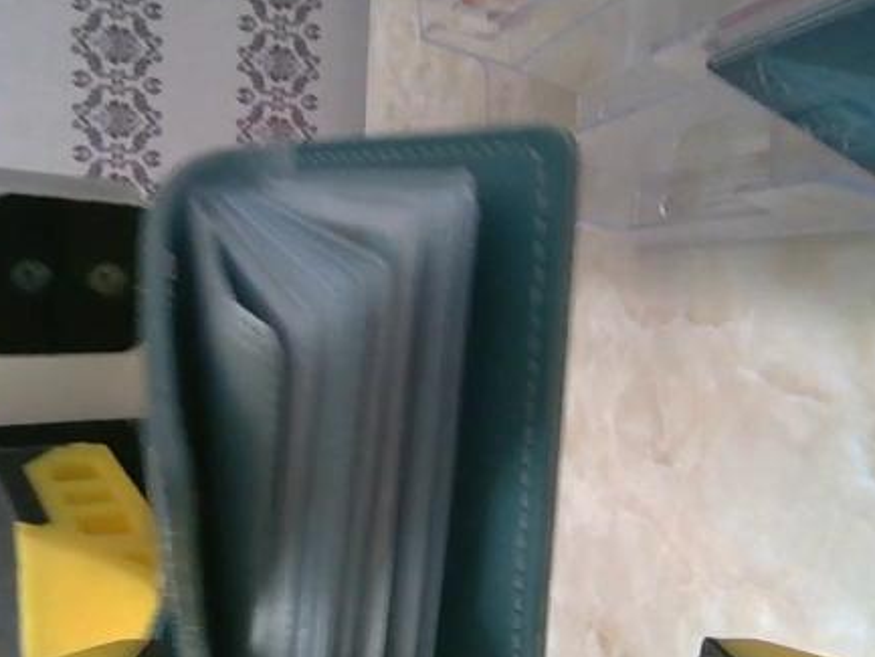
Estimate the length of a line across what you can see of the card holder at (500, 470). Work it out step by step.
True span ~ 5.1 cm
Opposite edges: (150, 492), (552, 492)
Span in pixels = 552 - 150 = 402 px
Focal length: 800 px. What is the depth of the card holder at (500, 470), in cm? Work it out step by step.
Depth = focal length * true span / span in pixels = 800 * 5.1 / 402 = 10.1 cm
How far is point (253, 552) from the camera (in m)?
0.100
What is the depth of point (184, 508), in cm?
10.1
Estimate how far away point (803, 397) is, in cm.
18.5
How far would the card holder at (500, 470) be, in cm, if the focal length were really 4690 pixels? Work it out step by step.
Depth = focal length * true span / span in pixels = 4690 * 5.1 / 402 = 59.5 cm
